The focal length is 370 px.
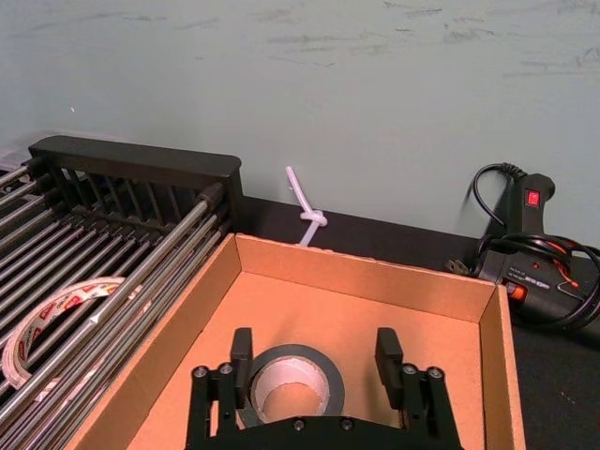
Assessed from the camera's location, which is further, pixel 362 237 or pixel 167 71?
pixel 167 71

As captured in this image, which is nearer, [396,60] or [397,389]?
[397,389]

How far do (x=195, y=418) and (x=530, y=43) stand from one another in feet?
0.970

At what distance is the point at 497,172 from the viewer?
304 mm

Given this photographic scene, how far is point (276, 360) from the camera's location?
21.5 cm

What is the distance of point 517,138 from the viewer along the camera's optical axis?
28.1cm

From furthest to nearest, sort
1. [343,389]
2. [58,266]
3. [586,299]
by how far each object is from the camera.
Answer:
1. [58,266]
2. [586,299]
3. [343,389]

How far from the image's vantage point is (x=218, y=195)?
270 millimetres

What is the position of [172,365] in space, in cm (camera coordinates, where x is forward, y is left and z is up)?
(23.8, 8.4, -8.7)

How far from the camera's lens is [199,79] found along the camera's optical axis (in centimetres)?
35.7

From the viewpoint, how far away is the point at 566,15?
23.0 centimetres

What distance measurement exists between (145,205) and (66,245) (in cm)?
8.0

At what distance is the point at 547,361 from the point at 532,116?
0.563 ft

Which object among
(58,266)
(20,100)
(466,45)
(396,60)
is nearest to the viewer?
(466,45)

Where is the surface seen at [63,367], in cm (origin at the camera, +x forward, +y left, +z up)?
(17.0, 11.1, -6.3)

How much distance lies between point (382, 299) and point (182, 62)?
288mm

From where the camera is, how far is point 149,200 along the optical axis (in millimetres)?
387

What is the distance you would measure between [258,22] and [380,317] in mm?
256

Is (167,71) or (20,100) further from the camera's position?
(20,100)

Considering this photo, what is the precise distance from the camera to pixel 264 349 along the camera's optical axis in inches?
9.93

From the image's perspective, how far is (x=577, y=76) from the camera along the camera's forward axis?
0.246 meters

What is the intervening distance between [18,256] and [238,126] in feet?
0.778

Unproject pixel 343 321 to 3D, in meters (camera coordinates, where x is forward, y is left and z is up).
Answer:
(0.267, -0.030, -0.066)
